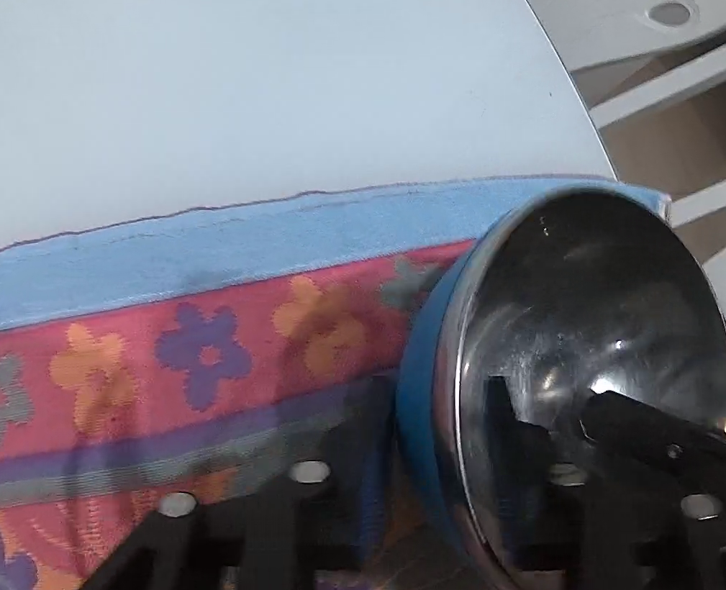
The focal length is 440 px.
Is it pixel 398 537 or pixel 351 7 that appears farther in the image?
pixel 351 7

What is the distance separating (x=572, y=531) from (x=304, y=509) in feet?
0.154

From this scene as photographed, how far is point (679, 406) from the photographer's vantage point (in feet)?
0.417

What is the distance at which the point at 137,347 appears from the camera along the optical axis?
12.0cm

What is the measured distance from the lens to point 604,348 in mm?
141

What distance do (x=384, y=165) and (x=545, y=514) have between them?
0.142 m

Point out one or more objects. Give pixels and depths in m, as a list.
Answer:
- flowered cloth (83, 357): 0.113 m
- steel bowl (586, 314): 0.138 m
- white counter (191, 12): 0.164 m

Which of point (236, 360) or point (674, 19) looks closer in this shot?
point (236, 360)

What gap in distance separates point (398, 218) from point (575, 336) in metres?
0.077

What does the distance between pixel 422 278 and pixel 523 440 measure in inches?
3.20

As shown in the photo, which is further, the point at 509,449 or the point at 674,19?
the point at 674,19

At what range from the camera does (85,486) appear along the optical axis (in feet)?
0.336

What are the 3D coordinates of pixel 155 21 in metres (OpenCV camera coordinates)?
(-0.100, -0.119, 0.157)

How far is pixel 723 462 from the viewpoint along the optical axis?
0.084 m

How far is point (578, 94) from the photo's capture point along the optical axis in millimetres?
243

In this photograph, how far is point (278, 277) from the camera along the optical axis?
0.140 m

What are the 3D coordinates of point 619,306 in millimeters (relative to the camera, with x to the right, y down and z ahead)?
(89, 5, 136)

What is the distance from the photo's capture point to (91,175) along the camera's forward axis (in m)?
0.133
